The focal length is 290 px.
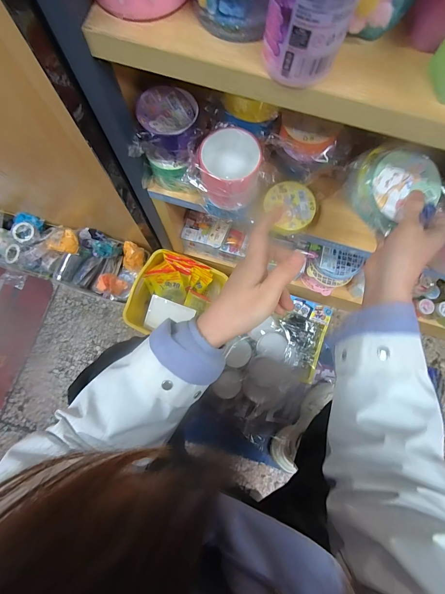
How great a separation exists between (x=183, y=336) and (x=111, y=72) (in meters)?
0.300

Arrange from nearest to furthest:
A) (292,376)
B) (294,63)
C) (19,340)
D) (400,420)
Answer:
(294,63), (400,420), (292,376), (19,340)

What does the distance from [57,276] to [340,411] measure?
762 millimetres

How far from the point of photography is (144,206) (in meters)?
0.580

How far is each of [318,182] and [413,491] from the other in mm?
435

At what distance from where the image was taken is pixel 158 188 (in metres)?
0.513

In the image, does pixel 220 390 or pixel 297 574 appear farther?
pixel 220 390

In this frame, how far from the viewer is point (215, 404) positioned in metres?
0.820

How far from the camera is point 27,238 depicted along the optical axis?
804 mm

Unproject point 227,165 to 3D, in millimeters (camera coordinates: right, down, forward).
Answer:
(8, -196, 438)

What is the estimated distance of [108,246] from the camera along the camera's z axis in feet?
2.510

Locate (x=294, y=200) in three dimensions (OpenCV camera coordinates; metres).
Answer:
(0.118, -0.157, 0.480)

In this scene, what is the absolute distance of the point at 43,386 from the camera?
81.2 cm

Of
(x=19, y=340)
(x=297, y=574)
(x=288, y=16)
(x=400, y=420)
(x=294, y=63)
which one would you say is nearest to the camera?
(x=297, y=574)

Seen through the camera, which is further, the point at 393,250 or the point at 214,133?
the point at 214,133

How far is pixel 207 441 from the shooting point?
0.796 metres

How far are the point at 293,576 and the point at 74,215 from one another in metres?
0.881

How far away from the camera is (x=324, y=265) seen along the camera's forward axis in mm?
674

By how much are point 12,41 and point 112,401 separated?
14.98 inches

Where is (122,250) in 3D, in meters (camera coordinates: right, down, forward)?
(-0.272, -0.126, 0.802)

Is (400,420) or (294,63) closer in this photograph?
(294,63)

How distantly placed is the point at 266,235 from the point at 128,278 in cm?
62.0

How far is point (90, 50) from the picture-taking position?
0.923 ft
